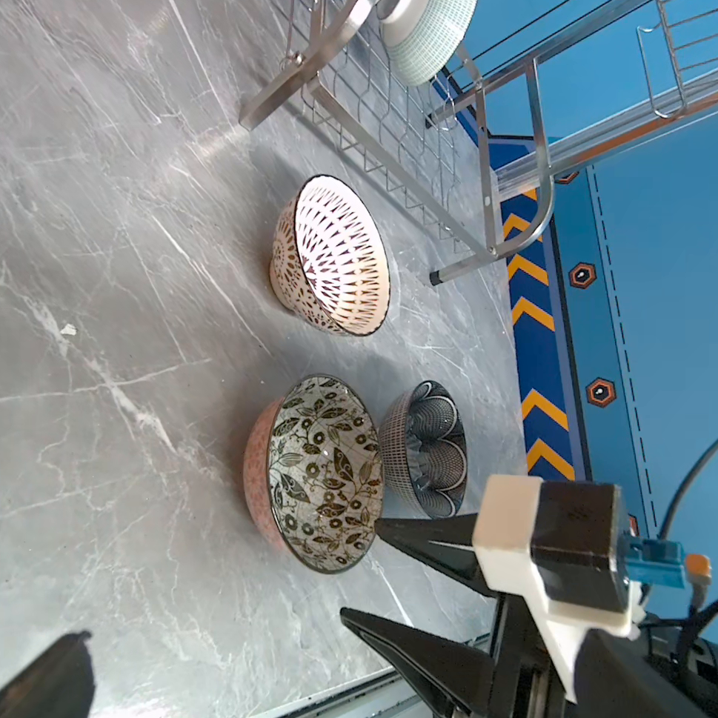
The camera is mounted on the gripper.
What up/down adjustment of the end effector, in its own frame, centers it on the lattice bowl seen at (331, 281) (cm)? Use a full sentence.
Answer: For the arm to point straight at the lattice bowl seen at (331, 281), its up/down shift in gripper coordinates is 3.1 cm down.
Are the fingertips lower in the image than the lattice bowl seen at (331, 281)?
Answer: Yes.
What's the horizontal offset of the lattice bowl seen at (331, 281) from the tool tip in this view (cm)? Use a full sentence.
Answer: The lateral offset of the lattice bowl seen at (331, 281) from the gripper fingertips is 0.6 cm to the left.
